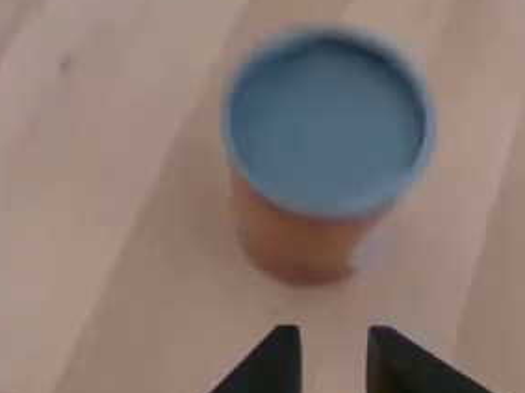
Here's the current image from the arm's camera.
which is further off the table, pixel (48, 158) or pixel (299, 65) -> pixel (299, 65)
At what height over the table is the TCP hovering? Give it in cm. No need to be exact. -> 13
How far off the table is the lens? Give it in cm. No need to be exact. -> 24
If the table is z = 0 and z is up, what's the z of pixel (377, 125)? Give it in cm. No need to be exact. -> 8
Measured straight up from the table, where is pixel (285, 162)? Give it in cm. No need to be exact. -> 8
